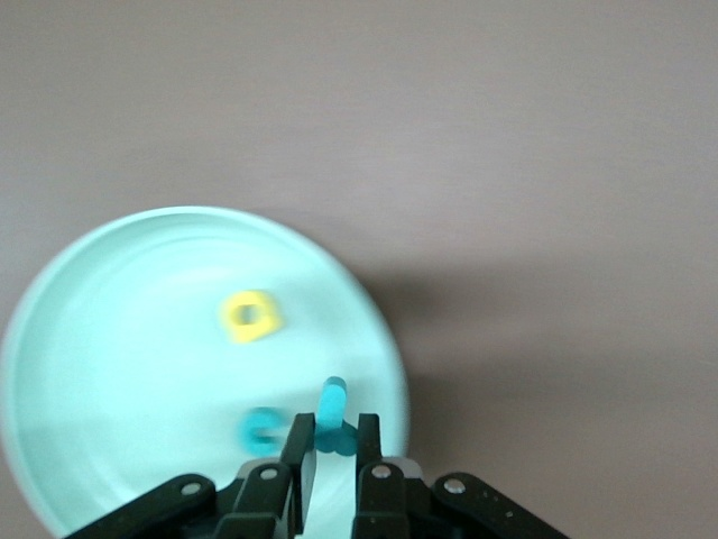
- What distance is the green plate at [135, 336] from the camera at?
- Approximately 8.8 inches.
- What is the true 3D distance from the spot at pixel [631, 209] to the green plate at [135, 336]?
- Approximately 10.1 inches.
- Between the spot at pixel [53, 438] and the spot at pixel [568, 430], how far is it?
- Approximately 10.4 inches.
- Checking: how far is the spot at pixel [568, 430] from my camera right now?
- Approximately 8.7 inches.
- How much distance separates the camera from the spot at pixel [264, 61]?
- Approximately 8.5 inches.
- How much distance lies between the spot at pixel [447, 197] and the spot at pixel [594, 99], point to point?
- Approximately 3.3 inches.
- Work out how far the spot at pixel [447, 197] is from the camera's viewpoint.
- Approximately 8.5 inches.
